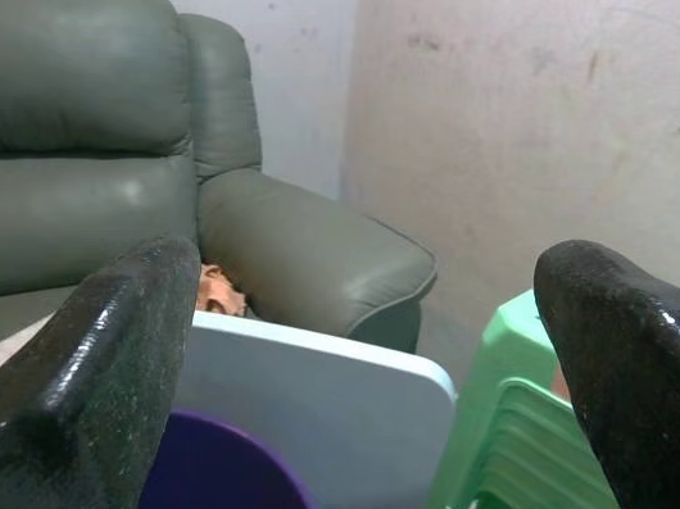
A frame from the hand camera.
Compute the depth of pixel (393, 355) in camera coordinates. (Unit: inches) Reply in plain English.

In this image, the depth of pixel (393, 355) is roughly 18 in.

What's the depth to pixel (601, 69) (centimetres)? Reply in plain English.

The camera sees pixel (601, 69) at a depth of 85 cm.

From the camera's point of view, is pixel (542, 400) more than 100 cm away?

no

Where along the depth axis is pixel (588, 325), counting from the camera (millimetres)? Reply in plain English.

Looking through the camera, pixel (588, 325) is about 83 mm away.

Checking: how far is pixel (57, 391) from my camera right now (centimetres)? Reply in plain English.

Looking through the camera, pixel (57, 391) is about 6 cm away.

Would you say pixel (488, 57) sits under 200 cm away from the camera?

yes

